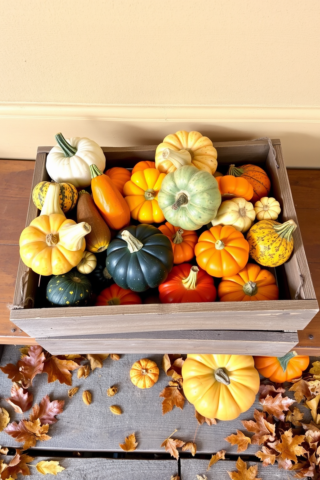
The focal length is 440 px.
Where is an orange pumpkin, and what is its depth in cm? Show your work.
Pixel: (249, 285)
Endpoints: (217, 289), (275, 283)
Apparent size = √((275 − 217)² + (289 − 283)²) = 58 px
True size ≈ 11.2 cm
Distance = focal length × true size ÷ apparent size = 440 × 11.2 ÷ 58 = 85.0 cm
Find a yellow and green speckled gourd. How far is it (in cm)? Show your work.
Pixel: (271, 242)
Endpoints: (254, 259), (292, 220)
Apparent size = √((292 − 254)² + (259 − 220)²) = 54 px
True size ≈ 10.3 cm
Distance = focal length × true size ÷ apparent size = 440 × 10.3 ÷ 54 = 83.9 cm
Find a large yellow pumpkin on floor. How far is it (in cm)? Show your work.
Pixel: (220, 384)
Endpoints: (183, 377), (257, 390)
Apparent size = √((257 − 183)² + (390 − 377)²) = 75 px
True size ≈ 16.3 cm
Distance = focal length × true size ÷ apparent size = 440 × 16.3 ÷ 75 = 95.6 cm
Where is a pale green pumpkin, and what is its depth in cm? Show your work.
Pixel: (189, 197)
Endpoints: (187, 165), (191, 229)
Apparent size = √((191 − 187)² + (229 − 165)²) = 64 px
True size ≈ 11.5 cm
Distance = focal length × true size ÷ apparent size = 440 × 11.5 ÷ 64 = 79.1 cm
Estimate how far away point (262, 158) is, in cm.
96.6
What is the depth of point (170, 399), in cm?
103.7
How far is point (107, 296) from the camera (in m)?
0.86
